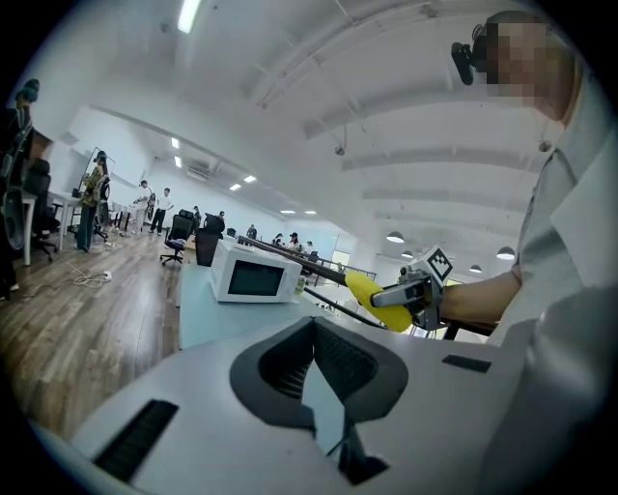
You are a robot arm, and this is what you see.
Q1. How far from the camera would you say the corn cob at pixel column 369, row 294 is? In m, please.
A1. 0.24

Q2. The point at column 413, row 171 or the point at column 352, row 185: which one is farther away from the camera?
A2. point at column 352, row 185

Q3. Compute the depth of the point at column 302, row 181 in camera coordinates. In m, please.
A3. 3.14

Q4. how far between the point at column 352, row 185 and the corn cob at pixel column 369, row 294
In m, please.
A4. 4.93

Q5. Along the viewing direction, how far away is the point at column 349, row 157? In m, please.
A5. 3.31

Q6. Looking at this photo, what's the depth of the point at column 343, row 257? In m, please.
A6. 5.48

